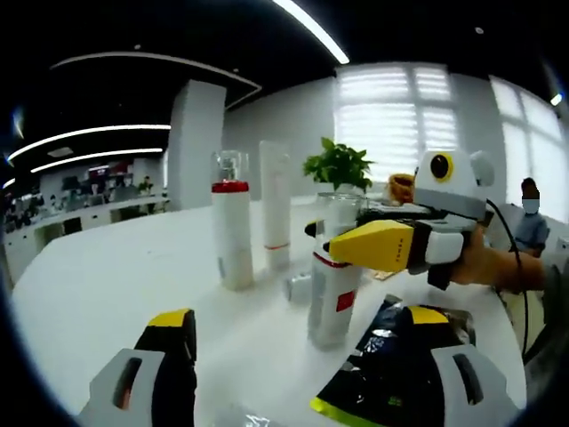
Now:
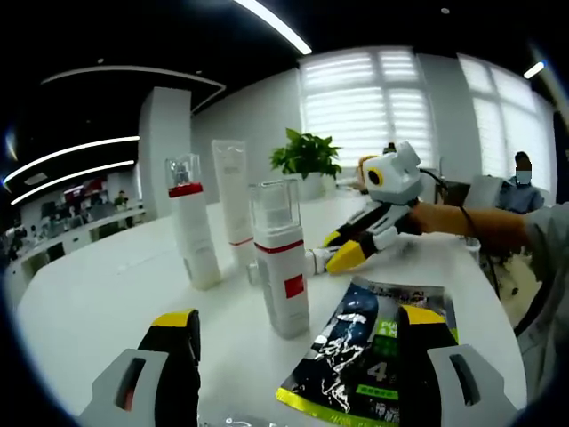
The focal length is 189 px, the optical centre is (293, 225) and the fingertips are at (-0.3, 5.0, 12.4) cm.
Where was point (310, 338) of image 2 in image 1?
[345, 351]
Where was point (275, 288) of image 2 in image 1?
[327, 301]
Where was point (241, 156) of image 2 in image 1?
[286, 160]
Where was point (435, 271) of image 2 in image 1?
[462, 298]
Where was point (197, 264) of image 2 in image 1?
[233, 265]
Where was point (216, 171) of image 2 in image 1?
[261, 172]
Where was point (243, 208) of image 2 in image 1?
[282, 213]
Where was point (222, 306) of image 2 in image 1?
[254, 310]
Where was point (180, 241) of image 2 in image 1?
[217, 238]
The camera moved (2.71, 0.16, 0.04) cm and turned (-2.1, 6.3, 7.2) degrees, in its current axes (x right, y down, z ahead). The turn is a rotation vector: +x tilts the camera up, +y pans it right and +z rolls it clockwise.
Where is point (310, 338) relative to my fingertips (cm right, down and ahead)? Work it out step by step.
Match in image 1: (345, 351)
Lens distortion: too large to triangulate
Depth ≈ 13.5 cm
Right of the camera ≈ 1.4 cm
Down from the camera ≈ 9.3 cm
Offset = (right, down, depth) - fingertips = (1.4, 9.3, 13.5) - (-0.3, 5.0, 12.4) = (1.7, 4.3, 1.1) cm
Between the fingers? no
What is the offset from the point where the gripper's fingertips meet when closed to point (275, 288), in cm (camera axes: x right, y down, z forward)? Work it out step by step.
Match in image 1: (327, 301)
Lens distortion: too large to triangulate
Depth ≈ 12.1 cm
Right of the camera ≈ -1.2 cm
Down from the camera ≈ 4.2 cm
Offset = (right, down, depth) - fingertips = (-1.2, 4.2, 12.1) - (-0.3, 5.0, 12.4) = (-0.9, -0.8, -0.3) cm
Between the fingers? yes
